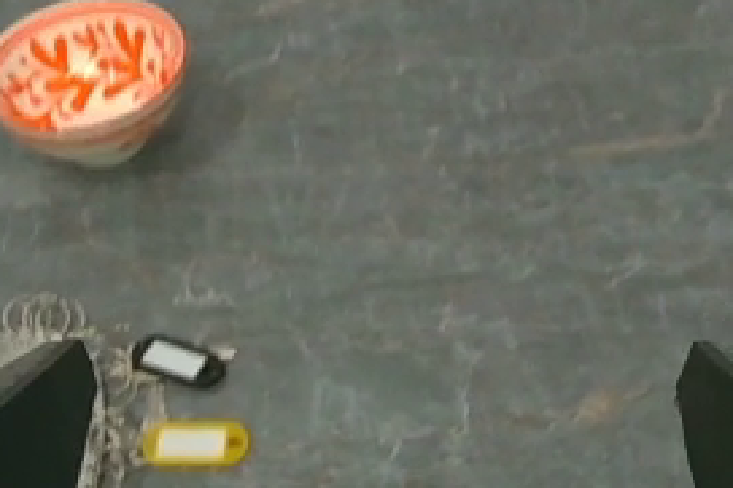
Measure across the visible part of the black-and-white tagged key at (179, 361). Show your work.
Actual span: about 4.9 cm
Edge pixels: (132, 348), (226, 375)
Span in the image = sqrt((226 - 132)^2 + (375 - 348)^2) = 98 px
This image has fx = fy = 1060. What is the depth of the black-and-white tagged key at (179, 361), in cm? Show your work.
Distance from the camera = focal length * actual span / span in the image = 1060 * 4.9 / 98 = 53.0 cm
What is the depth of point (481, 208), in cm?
57.6
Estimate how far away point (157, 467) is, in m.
0.476
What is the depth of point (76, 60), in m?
0.626
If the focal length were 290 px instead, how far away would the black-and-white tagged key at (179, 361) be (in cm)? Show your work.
Distance from the camera = focal length * actual span / span in the image = 290 * 4.9 / 98 = 14.5 cm
